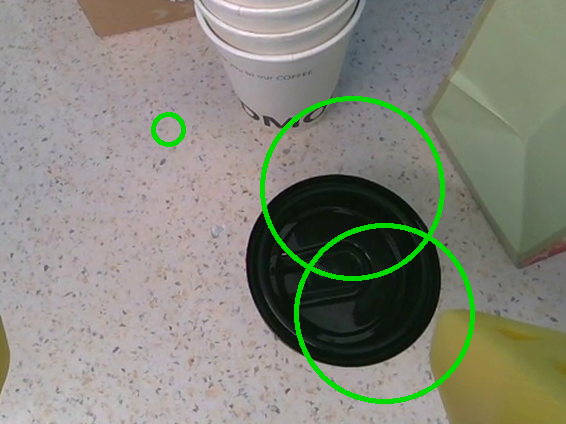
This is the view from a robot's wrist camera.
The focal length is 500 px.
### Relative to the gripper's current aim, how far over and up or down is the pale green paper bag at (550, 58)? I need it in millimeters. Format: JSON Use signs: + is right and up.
{"right_mm": 143, "up_mm": 15}

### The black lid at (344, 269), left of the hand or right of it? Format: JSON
{"result": "right"}

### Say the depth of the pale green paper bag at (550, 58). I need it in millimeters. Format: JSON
{"result_mm": 209}

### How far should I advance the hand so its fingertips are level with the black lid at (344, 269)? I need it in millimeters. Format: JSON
{"result_mm": 133}

